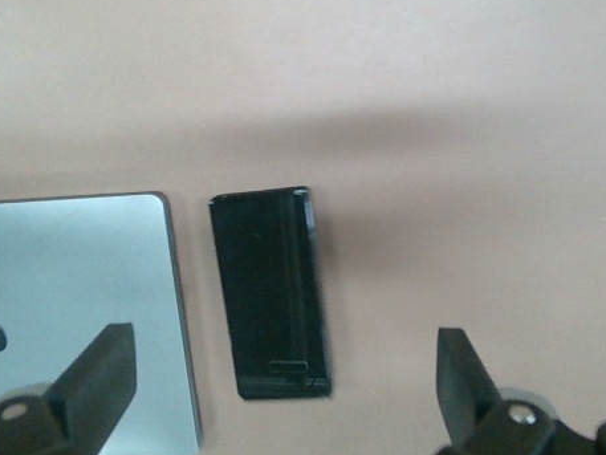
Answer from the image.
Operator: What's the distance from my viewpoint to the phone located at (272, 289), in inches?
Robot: 14.4in
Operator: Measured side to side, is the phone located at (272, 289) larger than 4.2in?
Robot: no
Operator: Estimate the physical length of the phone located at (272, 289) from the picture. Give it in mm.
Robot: 155mm
